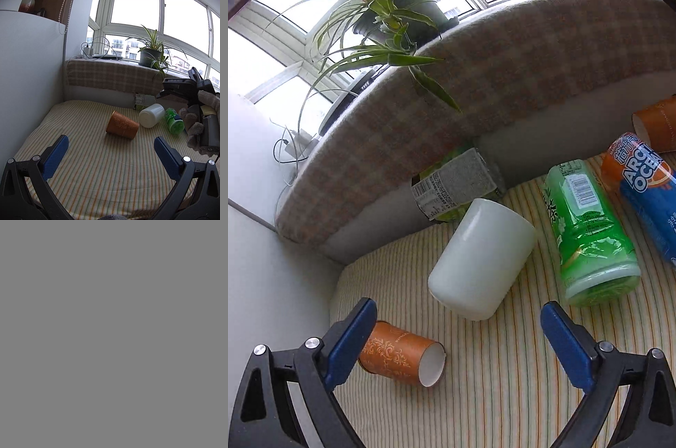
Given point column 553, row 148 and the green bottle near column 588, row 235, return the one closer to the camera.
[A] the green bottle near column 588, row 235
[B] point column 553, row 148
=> A
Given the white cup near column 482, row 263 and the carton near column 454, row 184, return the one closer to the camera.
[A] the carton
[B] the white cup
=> B
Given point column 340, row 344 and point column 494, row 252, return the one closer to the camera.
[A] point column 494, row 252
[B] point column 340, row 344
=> B
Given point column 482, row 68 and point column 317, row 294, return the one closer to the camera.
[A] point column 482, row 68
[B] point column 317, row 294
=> A
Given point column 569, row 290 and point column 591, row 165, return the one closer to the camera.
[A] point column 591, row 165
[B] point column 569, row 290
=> B
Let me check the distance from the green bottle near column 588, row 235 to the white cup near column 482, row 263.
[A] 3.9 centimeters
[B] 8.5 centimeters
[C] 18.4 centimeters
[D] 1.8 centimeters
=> B
